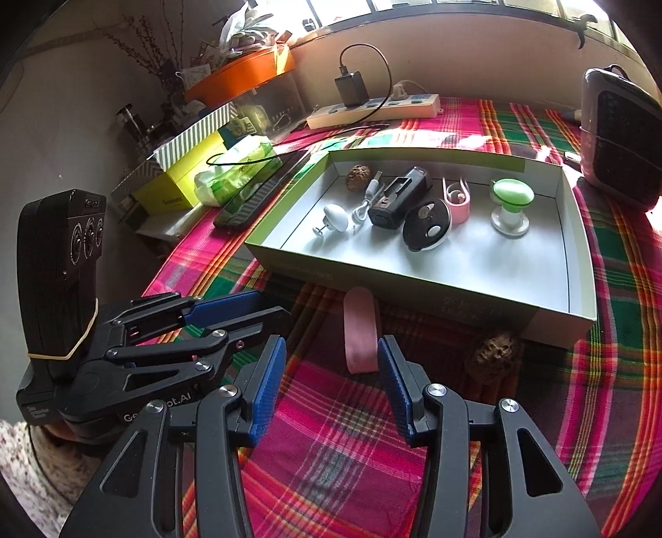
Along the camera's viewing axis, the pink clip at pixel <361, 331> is thirteen centimetres out.
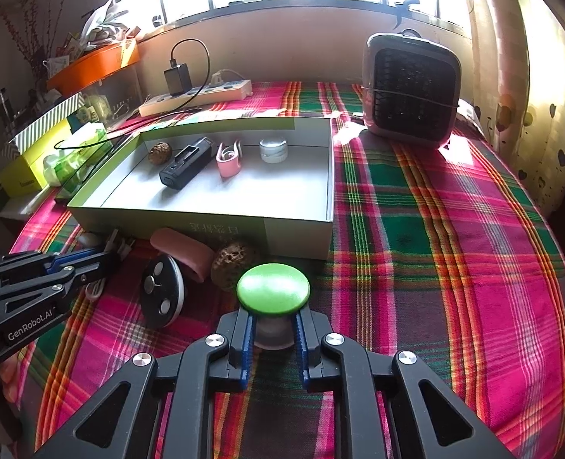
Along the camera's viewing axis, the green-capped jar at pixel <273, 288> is ten centimetres out.
